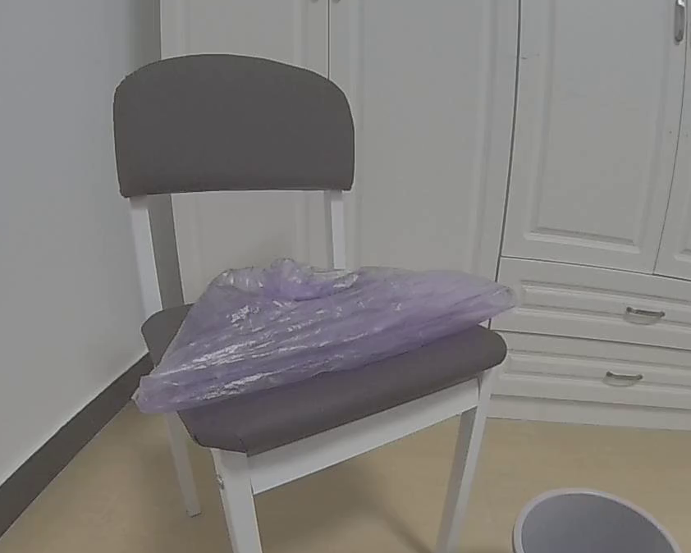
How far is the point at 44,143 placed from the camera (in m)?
0.865

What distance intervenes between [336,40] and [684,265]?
963mm

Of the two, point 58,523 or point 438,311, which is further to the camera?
point 58,523

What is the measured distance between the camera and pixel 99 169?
1067 millimetres

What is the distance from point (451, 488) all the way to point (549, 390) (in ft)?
2.007

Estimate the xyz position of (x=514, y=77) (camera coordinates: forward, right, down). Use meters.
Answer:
(0.875, 0.356, -0.440)

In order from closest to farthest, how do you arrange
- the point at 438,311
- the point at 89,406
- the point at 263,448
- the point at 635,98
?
the point at 263,448 < the point at 438,311 < the point at 635,98 < the point at 89,406

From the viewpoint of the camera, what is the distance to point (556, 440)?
0.990m

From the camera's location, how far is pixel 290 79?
2.210ft

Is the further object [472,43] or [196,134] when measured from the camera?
[472,43]

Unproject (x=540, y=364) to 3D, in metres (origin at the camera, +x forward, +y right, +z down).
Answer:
(1.025, 0.505, 0.209)

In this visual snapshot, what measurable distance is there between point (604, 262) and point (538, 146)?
313 mm

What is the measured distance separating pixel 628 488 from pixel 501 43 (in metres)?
1.025

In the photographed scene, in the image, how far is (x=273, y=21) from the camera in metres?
0.908

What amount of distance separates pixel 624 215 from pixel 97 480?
53.64 inches

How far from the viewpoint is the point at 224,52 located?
93.6cm

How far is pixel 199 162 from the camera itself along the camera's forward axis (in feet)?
1.979

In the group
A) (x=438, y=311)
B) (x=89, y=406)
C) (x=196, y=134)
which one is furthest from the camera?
(x=89, y=406)

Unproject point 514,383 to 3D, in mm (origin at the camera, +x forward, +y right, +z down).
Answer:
(1049, 449, 265)

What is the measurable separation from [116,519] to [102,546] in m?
0.074

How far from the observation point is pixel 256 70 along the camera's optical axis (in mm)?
641

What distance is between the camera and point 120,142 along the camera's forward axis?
0.549 meters

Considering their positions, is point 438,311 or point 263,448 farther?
point 438,311
